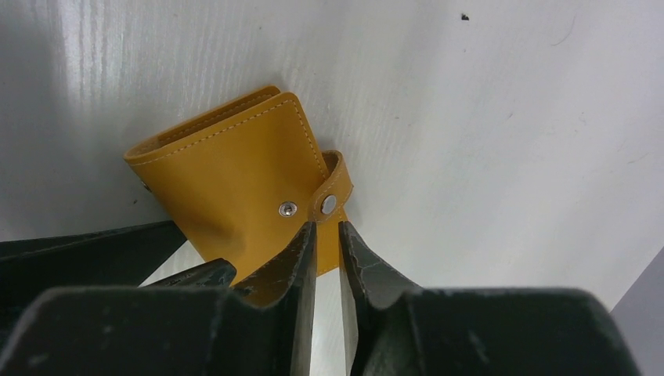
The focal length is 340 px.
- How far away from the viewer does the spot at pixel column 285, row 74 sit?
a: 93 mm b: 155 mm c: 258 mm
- b: 155 mm
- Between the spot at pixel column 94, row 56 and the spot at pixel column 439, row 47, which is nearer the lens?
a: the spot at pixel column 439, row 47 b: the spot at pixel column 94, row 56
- b: the spot at pixel column 94, row 56
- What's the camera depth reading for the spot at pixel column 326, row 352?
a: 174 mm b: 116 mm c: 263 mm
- c: 263 mm
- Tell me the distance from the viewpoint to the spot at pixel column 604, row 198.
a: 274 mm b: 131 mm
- a: 274 mm
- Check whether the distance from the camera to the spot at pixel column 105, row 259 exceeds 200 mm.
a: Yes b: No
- b: No
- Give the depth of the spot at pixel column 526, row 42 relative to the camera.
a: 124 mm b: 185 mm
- b: 185 mm
